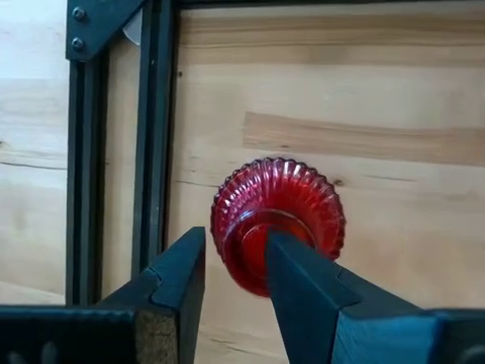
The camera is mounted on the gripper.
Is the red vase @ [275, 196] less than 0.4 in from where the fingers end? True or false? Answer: False
